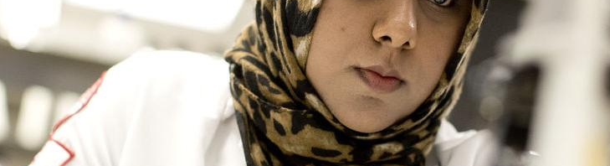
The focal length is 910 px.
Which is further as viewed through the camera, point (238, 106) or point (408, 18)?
point (238, 106)

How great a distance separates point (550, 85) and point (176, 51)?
60cm

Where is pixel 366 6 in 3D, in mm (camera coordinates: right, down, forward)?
(74, -92, 1094)

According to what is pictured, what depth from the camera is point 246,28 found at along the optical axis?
1406mm

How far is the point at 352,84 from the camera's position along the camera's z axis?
1077 millimetres

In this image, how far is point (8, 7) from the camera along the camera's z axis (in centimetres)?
342

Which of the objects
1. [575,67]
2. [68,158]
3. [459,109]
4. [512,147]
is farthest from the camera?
[459,109]

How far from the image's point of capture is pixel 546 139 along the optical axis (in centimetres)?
100

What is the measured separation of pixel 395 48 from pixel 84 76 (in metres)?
2.64

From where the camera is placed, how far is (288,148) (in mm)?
1197

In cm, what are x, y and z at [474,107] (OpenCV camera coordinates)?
(59, 9, 313)

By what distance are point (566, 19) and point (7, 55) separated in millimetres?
2595

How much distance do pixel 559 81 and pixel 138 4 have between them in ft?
8.65

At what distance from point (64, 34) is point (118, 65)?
234 centimetres

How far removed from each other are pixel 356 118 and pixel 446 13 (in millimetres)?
183

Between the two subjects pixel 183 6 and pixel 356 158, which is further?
pixel 183 6

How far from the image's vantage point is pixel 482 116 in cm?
294

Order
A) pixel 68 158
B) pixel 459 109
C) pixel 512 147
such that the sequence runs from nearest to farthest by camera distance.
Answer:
1. pixel 68 158
2. pixel 512 147
3. pixel 459 109

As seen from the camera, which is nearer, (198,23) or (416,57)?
(416,57)

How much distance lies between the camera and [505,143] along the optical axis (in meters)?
2.47

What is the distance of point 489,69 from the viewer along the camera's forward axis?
106 inches

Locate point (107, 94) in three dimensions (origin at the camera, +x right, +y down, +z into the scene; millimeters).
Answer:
(-276, 16, 1294)

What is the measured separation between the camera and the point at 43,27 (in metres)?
3.50
